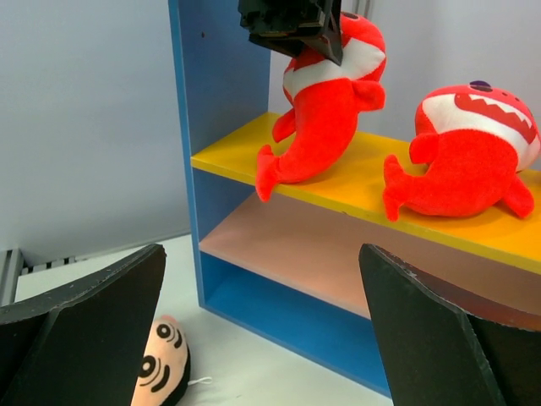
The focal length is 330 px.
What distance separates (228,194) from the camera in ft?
1.644

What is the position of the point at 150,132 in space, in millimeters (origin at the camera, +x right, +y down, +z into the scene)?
(-228, -140, 630)

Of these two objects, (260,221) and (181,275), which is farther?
(181,275)

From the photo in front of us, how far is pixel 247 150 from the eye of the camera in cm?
41.2

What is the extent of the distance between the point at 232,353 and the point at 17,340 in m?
0.463

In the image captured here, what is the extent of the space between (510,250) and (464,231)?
37mm

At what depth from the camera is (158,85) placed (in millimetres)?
592

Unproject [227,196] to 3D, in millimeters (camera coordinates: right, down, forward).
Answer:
(-64, -14, 500)

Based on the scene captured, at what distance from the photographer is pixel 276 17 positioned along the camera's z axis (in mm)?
268

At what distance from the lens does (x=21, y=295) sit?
545 millimetres

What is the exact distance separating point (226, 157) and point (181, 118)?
2.63 inches

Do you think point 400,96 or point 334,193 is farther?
point 400,96

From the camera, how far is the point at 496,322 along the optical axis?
6.5 cm

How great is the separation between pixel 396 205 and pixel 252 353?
12.76 inches

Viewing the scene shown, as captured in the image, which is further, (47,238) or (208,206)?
(47,238)

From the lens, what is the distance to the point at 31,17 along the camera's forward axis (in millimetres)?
466

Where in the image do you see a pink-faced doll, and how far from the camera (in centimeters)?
[162,364], 38.0 centimeters

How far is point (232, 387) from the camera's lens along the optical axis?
44.1cm
